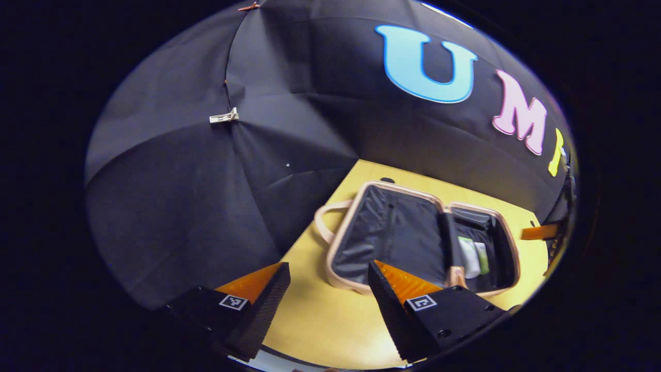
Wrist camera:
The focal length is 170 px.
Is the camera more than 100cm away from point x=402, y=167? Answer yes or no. No.
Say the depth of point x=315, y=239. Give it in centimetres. 34cm.
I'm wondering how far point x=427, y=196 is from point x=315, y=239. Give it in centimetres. 31cm.
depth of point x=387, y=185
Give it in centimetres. 42cm.
